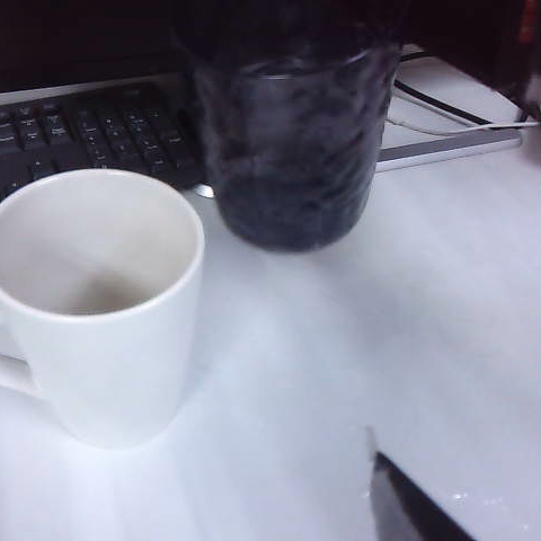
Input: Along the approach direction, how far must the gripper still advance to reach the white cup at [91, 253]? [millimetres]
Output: 157mm
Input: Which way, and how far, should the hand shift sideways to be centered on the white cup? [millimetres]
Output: 56mm left
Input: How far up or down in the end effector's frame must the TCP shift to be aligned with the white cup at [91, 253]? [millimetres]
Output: 33mm down
